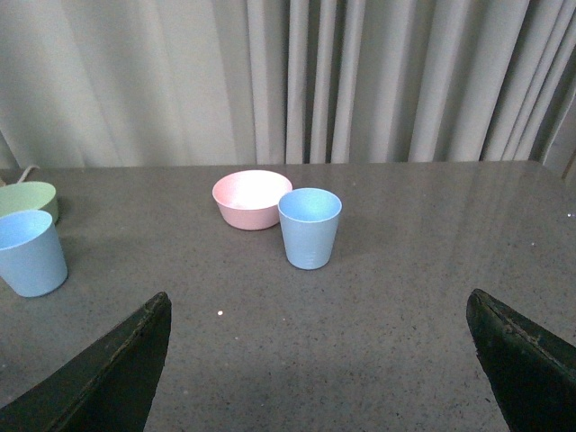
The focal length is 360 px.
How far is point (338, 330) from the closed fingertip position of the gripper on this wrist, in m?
0.290

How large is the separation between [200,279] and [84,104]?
0.452 meters

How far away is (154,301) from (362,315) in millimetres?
329

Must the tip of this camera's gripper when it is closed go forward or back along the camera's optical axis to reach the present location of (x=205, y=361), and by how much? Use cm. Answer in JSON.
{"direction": "forward", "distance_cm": 24.3}

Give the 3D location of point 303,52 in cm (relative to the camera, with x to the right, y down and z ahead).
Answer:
(2.6, -28.0, 59.7)

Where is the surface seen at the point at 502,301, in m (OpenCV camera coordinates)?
(0.243, 0.092, 0.402)

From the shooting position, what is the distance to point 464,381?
32.2 centimetres

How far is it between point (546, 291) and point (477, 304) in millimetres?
410

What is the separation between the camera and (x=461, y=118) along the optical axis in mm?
672

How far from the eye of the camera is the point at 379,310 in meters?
0.394

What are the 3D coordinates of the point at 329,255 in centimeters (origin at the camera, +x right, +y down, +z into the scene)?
(5.3, 4.4, 45.8)

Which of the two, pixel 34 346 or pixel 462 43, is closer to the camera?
pixel 34 346

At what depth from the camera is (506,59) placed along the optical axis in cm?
58.0

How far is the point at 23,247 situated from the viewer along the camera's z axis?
378mm

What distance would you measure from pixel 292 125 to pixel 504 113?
0.386 m

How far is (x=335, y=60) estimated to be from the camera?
0.621 meters

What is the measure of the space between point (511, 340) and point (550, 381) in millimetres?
11

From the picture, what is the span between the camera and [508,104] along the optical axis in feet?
2.081

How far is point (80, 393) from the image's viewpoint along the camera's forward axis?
6.3cm

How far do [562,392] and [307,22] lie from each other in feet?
2.015

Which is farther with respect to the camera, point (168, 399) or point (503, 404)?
point (168, 399)

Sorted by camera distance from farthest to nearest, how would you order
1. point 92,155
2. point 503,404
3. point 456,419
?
point 92,155 → point 456,419 → point 503,404

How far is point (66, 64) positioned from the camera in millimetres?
618

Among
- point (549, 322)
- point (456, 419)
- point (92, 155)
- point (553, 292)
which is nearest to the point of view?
point (456, 419)

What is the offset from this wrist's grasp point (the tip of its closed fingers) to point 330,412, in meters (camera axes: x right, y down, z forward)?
(0.028, 0.140, 0.200)

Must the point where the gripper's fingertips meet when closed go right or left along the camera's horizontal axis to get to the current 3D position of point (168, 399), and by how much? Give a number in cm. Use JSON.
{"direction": "left", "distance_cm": 11.3}

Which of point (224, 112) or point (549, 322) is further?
point (224, 112)
